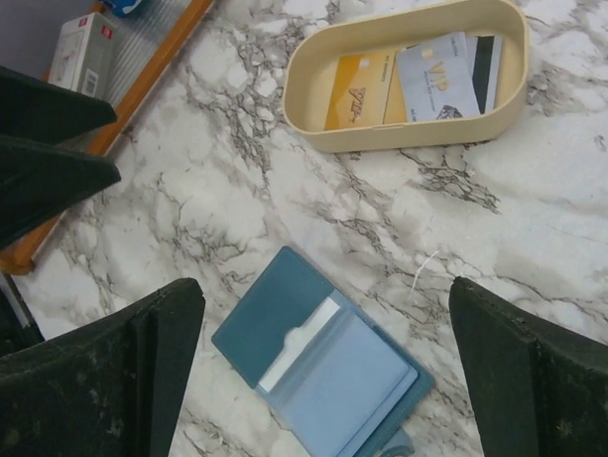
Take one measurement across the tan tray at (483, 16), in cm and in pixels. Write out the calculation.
Physical size ≈ 19.2 cm
Opposite edges: (286, 84), (527, 65)
Size in the image = √((527 - 286)² + (84 - 65)²) = 242 px
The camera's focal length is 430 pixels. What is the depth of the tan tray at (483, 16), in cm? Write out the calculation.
Distance from the camera = focal length · physical size / size in the image = 430 · 19.2 / 242 = 34.1 cm
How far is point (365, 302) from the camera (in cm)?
33.3
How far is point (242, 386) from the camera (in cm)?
35.5
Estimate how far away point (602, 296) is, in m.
0.272
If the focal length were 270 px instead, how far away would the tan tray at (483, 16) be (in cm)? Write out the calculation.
Distance from the camera = focal length · physical size / size in the image = 270 · 19.2 / 242 = 21.4 cm
